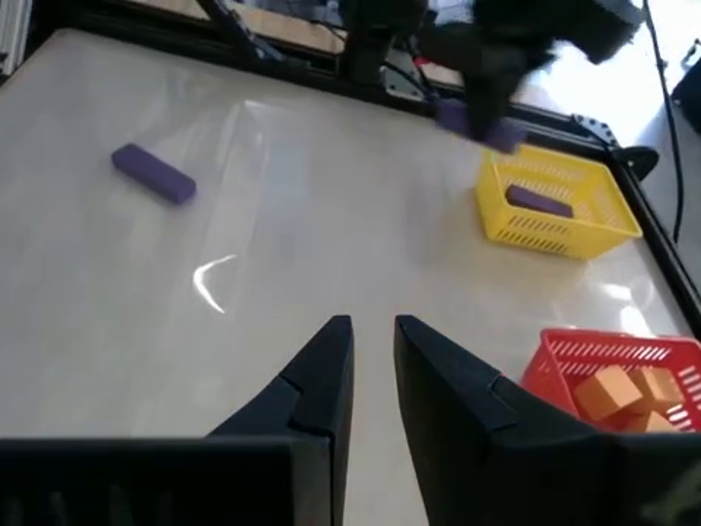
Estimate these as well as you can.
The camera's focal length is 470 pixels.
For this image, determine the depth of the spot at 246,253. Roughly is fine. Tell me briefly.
About 395 mm from the camera.

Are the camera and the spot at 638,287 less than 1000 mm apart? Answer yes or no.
yes

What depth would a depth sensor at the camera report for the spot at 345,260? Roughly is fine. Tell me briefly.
Approximately 419 mm.

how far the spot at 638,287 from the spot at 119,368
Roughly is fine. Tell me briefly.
Estimated: 500 mm.

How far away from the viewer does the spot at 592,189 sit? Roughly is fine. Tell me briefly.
540 mm, roughly.

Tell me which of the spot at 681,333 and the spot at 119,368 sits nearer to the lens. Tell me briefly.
That would be the spot at 119,368.

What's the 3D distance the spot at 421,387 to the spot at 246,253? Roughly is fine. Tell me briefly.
Roughly 325 mm in a straight line.

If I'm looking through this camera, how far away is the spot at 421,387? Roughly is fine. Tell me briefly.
The spot at 421,387 sits about 87 mm away.

